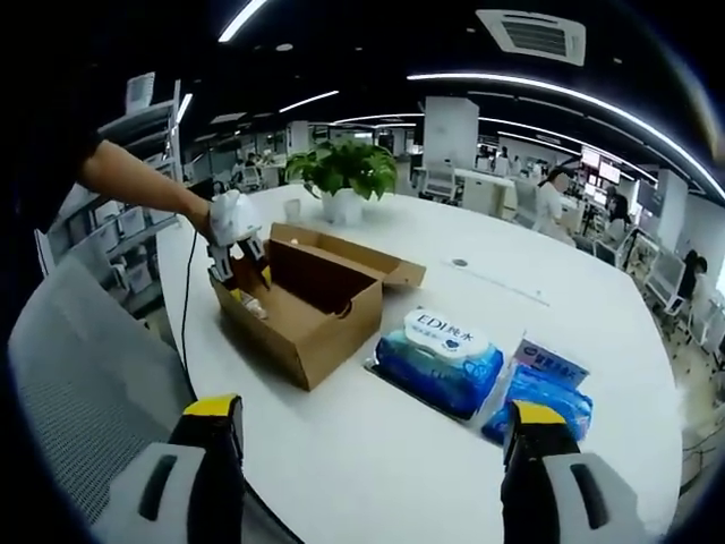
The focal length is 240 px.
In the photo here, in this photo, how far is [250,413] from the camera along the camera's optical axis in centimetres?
24.2

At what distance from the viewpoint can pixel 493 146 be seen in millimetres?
4719

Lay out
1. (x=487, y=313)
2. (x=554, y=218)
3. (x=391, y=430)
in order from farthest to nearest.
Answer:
(x=554, y=218)
(x=487, y=313)
(x=391, y=430)

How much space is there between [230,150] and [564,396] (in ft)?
22.95

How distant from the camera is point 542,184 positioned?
1.71 m

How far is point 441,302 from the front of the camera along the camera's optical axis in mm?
440

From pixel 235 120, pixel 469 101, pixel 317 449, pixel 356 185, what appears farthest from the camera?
pixel 235 120

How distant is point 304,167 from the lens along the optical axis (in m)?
0.69

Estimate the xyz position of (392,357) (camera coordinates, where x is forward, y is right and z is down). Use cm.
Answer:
(28.4, 2.1, 8.1)

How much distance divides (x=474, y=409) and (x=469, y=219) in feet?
2.87

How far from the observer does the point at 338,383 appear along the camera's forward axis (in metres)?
0.29

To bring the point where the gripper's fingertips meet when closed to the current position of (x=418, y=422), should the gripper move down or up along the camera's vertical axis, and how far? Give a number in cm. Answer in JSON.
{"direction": "down", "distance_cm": 9.6}

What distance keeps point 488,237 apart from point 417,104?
18.746 feet

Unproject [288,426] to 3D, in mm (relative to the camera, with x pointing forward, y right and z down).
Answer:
(234, -101, 158)

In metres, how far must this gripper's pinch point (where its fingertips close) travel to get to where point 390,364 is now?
0.17

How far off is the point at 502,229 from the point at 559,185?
174.1 cm

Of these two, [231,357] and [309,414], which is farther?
[231,357]

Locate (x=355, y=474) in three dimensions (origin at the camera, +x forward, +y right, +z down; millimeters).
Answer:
(192, -20, 187)

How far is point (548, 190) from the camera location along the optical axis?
1.69m

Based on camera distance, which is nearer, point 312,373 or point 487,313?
point 312,373

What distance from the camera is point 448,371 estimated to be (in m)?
0.24

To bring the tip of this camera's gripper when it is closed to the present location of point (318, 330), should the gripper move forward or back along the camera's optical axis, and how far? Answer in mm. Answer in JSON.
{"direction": "forward", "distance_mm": 123}

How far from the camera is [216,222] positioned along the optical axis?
259 millimetres

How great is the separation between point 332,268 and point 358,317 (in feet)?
0.37

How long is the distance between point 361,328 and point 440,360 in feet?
0.40

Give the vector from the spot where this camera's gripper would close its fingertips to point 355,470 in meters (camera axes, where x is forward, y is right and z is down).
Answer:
(0.067, -0.032, 0.129)
